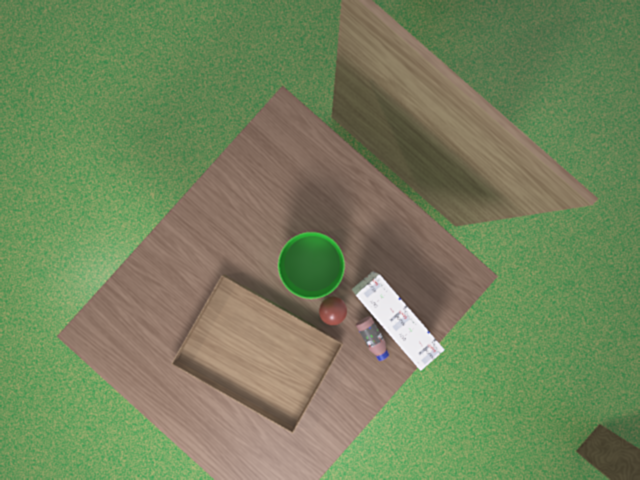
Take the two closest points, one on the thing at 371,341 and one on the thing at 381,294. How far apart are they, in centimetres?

0.7

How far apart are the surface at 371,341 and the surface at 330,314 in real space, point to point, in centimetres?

12.1

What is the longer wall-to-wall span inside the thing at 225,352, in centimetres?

32.8

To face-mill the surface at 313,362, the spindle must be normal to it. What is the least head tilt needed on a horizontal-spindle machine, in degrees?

90

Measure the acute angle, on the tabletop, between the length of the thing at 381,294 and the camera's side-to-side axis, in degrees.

49

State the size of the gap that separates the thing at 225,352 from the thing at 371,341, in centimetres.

4.8

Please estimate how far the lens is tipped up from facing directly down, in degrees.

1

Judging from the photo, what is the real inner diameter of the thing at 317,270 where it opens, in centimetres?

14.0

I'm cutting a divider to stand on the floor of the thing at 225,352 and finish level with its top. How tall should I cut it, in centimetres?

3.0

